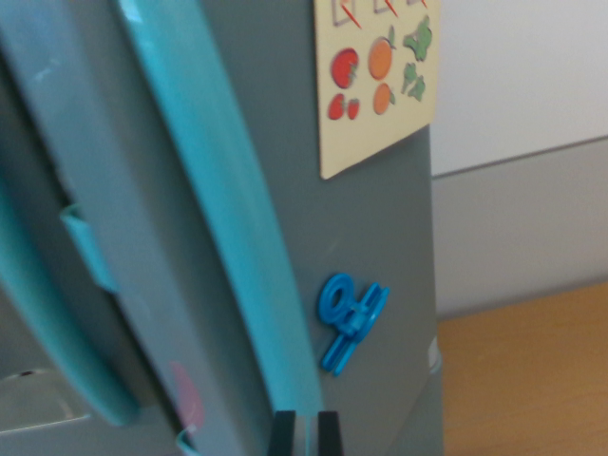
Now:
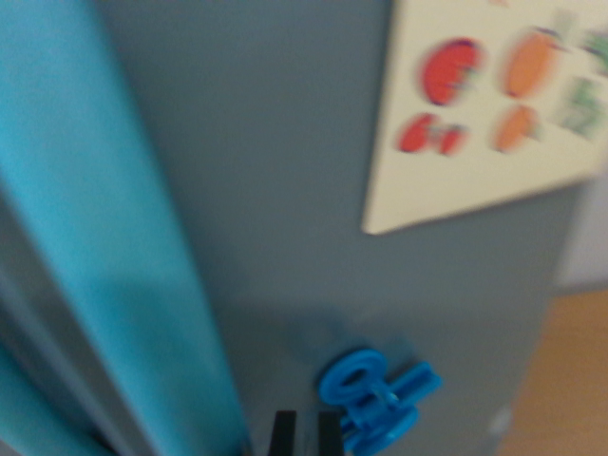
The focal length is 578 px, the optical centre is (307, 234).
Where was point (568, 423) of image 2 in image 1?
[541, 404]
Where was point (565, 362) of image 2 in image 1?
[537, 356]
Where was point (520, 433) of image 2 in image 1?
[500, 415]
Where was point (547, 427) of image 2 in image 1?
[523, 409]
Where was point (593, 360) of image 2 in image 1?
[561, 353]
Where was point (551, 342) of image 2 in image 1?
[525, 342]
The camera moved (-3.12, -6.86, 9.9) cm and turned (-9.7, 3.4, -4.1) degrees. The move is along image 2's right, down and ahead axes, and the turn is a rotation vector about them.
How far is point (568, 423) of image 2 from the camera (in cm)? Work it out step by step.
In image 1: (541, 404)
Lens distortion: small
With the camera's turn undone = (541, 404) rotated by (9.7, -3.4, 4.1) degrees = (486, 313)
Parallax in y = 313 - 423 = -110 px
Pixels from centre = 313 - 234 = 79 px
Depth = (focal length * move down - pixels from centre * move ahead) / parallax = (578 * (-6.86) - 79 * 9.9) / (-110) = (-3965.08 - 782.1) / (-110) = -4747.18 / (-110) = 43.2 cm
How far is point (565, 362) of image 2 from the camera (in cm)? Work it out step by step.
In image 1: (537, 356)
Lens distortion: small
With the camera's turn undone = (537, 356) rotated by (9.7, -3.4, 4.1) degrees = (488, 269)
Parallax in y = 269 - 362 = -93 px
Pixels from centre = 269 - 234 = 35 px
Depth = (focal length * move down - pixels from centre * move ahead) / parallax = (578 * (-6.86) - 35 * 9.9) / (-93) = (-3965.08 - 346.5) / (-93) = -4311.58 / (-93) = 46.4 cm
